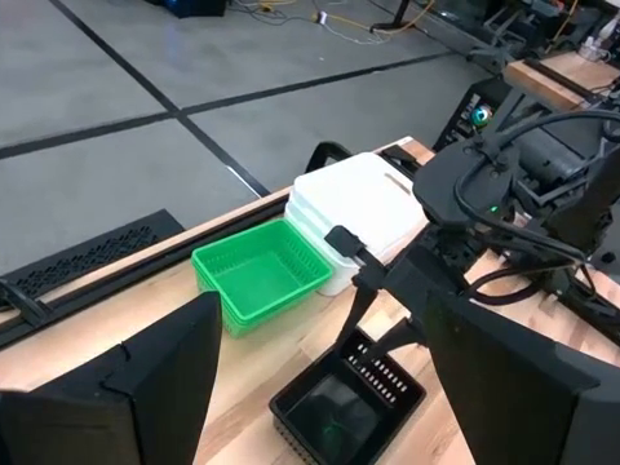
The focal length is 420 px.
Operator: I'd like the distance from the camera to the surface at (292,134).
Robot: 2.47 m
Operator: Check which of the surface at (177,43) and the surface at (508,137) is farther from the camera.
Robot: the surface at (177,43)
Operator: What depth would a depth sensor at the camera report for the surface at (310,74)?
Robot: 3.13 m
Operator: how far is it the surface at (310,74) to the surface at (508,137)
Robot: 3.02 m
